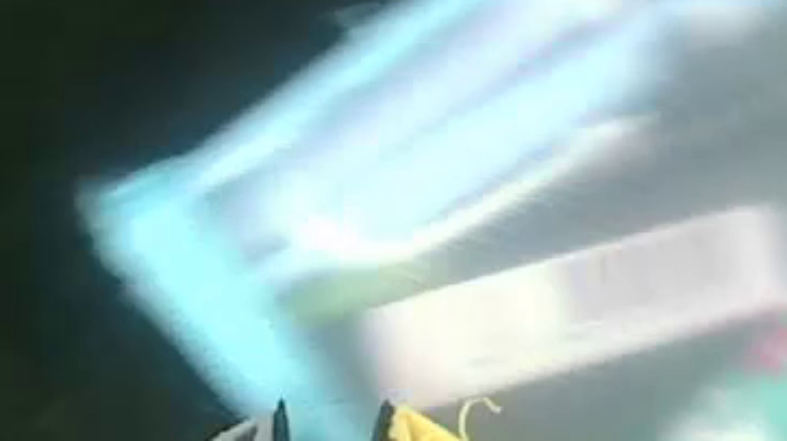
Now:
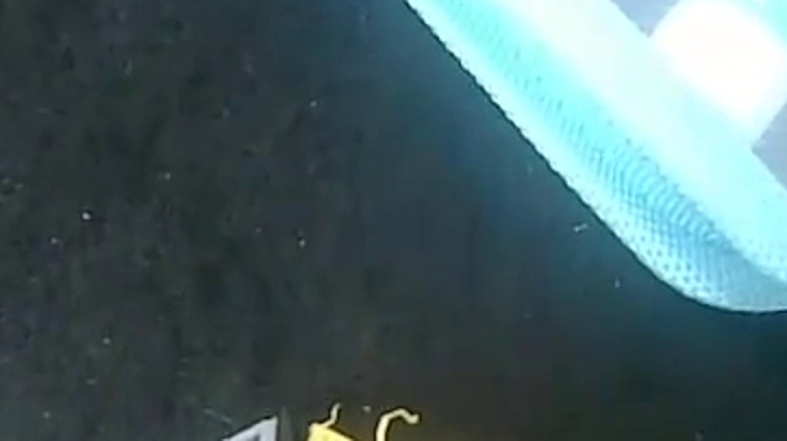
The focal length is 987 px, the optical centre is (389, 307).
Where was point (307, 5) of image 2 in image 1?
hidden
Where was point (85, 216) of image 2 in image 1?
out of view
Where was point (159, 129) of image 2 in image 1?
out of view
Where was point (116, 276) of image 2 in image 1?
out of view
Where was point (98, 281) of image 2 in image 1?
out of view
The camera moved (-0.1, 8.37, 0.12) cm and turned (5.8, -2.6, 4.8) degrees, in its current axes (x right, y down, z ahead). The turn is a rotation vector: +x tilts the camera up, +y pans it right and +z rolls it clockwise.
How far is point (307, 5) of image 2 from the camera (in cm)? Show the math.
In image 1: hidden, so can't triangulate
Depth by eye ≈ 15.2 cm
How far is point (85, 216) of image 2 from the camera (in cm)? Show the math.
In image 1: out of view, so can't triangulate
Depth by eye ≈ 14.7 cm
